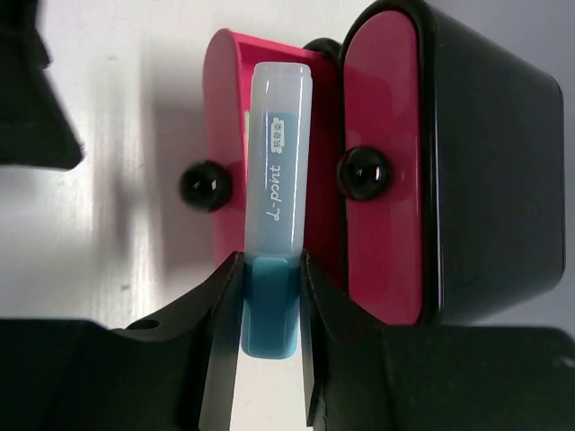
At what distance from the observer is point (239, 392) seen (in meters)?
0.314

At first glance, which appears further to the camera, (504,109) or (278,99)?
(504,109)

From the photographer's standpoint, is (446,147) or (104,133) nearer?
(446,147)

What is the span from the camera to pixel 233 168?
19.6 centimetres

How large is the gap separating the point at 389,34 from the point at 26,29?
162 mm

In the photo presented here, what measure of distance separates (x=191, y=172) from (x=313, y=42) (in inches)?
5.04

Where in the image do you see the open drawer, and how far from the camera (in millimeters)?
(225,109), 198 millimeters

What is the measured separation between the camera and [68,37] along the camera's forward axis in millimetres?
236

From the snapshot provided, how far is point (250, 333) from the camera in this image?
13.3 cm

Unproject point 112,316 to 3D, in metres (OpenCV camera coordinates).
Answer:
(-0.126, 0.069, 0.252)

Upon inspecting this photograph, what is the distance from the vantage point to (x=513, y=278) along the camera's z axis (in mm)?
224

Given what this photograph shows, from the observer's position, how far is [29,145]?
14.4 centimetres

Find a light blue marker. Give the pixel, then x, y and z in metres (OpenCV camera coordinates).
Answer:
(278,170), at (-0.004, -0.019, 0.129)

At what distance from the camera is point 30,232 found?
0.223m

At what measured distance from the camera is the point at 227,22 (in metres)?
0.307

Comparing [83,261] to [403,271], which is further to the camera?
[83,261]

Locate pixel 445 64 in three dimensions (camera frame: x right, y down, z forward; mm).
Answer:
(80, -80, 177)

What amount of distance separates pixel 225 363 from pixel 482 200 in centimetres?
17.2

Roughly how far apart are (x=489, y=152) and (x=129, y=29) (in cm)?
26.3
